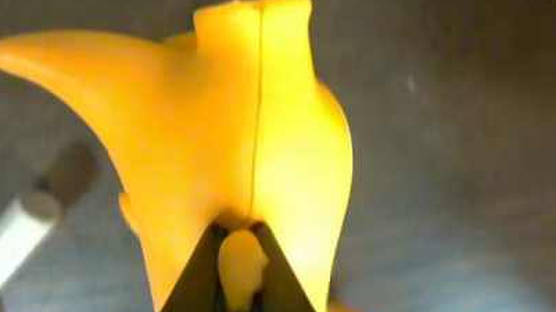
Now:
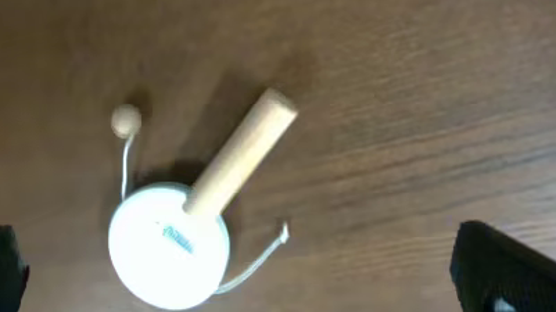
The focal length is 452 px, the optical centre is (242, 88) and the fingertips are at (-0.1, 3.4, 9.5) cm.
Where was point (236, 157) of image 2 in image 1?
out of view
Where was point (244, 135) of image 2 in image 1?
out of view
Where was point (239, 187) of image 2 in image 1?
out of view
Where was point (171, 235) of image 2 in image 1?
out of view
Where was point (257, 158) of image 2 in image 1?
[10, 269]
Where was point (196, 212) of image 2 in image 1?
out of view
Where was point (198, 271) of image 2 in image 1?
out of view
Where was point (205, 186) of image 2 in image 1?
out of view
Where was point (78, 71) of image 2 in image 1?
out of view
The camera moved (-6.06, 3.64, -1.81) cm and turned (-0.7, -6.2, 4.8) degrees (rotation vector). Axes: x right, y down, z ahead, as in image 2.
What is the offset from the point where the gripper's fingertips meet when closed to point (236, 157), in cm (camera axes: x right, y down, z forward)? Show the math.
Match in image 1: out of view, so can't triangulate
Depth by eye ≈ 17.0 cm
Right of the camera = (x − centre x) × depth / focal length = (236 − 242) × 17.0 / 452 = -0.2 cm
Down from the camera = (y − centre y) × depth / focal length = (157 − 88) × 17.0 / 452 = 2.6 cm
From the fingertips = (right, down, depth) − fingertips = (-0.2, 2.6, 17.0) − (-0.1, 3.4, 9.5) = (-0.1, -0.8, 7.5) cm
Would the fingertips close on that exact spot? no
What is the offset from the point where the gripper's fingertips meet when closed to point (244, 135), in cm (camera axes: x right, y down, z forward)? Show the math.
Match in image 1: out of view, so can't triangulate
Depth by eye ≈ 16.9 cm
Right of the camera = (x − centre x) × depth / focal length = (244 − 242) × 16.9 / 452 = 0.1 cm
Down from the camera = (y − centre y) × depth / focal length = (135 − 88) × 16.9 / 452 = 1.8 cm
From the fingertips = (right, down, depth) − fingertips = (0.1, 1.8, 16.9) − (-0.1, 3.4, 9.5) = (0.2, -1.6, 7.4) cm
Would the fingertips close on that exact spot? no
